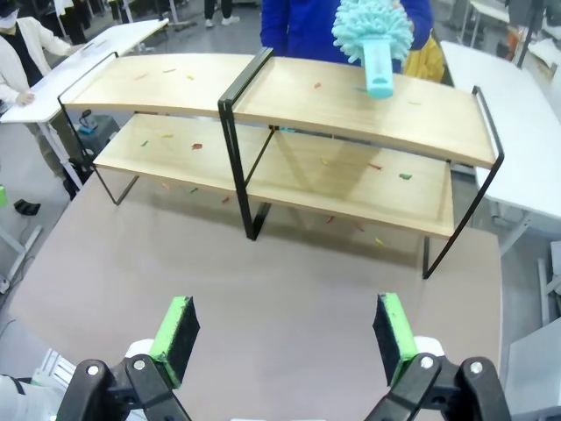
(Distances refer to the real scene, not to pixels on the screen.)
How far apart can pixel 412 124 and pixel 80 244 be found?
82.5cm

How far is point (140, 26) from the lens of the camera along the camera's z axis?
1.688m

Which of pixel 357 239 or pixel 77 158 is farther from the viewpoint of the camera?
pixel 77 158

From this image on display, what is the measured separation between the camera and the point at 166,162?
66.1 centimetres

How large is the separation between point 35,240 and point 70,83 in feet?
3.840

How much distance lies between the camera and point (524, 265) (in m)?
1.384

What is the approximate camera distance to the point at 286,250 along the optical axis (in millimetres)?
703

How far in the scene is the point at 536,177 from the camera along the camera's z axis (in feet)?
2.599

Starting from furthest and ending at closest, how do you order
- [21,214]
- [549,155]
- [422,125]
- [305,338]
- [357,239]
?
[21,214]
[549,155]
[357,239]
[305,338]
[422,125]

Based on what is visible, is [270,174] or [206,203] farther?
[206,203]

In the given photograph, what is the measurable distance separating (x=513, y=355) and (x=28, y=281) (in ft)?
6.237

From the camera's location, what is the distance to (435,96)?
0.466m

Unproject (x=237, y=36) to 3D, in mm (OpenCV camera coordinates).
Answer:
(-463, -1947, 3026)

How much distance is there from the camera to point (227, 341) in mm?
586

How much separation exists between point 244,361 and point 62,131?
2206mm

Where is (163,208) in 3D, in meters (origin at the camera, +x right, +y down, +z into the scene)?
(-0.307, -0.023, 0.792)

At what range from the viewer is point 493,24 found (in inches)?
90.78

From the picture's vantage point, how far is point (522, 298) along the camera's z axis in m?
1.280

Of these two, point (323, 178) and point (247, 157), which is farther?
point (247, 157)

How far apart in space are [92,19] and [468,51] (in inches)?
212.37

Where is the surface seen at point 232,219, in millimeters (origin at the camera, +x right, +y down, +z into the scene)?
(-116, 7, 758)

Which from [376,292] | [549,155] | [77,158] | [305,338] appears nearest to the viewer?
[305,338]

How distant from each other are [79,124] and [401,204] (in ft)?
6.833
